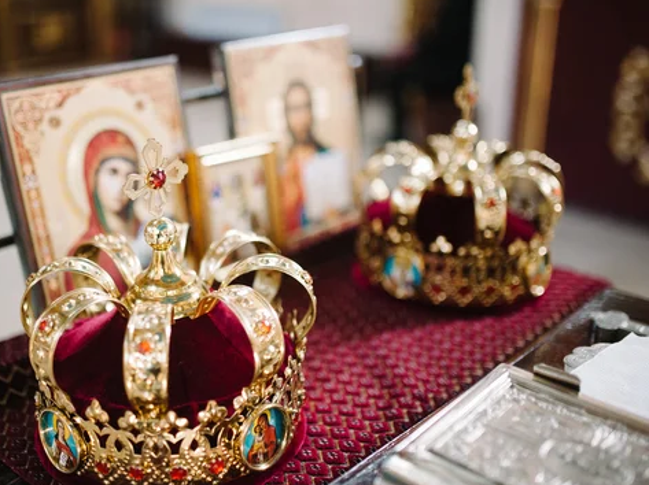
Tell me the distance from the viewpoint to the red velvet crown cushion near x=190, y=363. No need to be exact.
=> around 793 mm
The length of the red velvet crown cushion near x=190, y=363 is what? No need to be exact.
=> around 162 mm
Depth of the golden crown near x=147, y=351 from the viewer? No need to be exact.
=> around 740 mm
